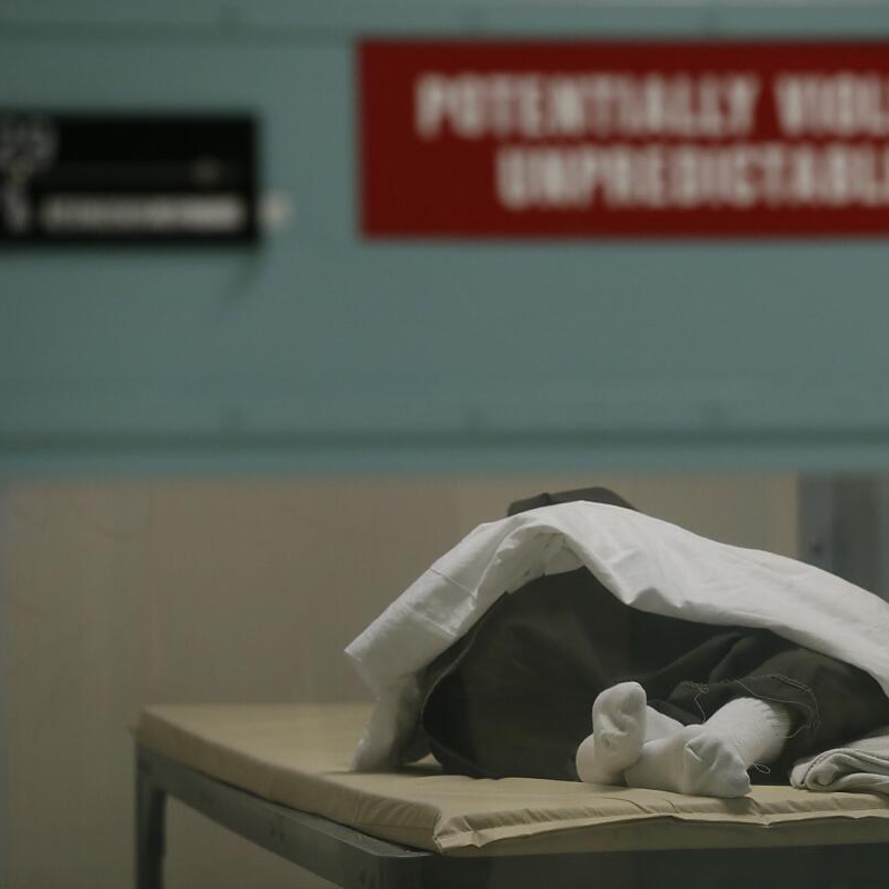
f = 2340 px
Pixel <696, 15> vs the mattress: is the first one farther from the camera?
no

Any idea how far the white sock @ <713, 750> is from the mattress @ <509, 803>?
0.24 m

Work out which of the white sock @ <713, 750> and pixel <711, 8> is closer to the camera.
pixel <711, 8>

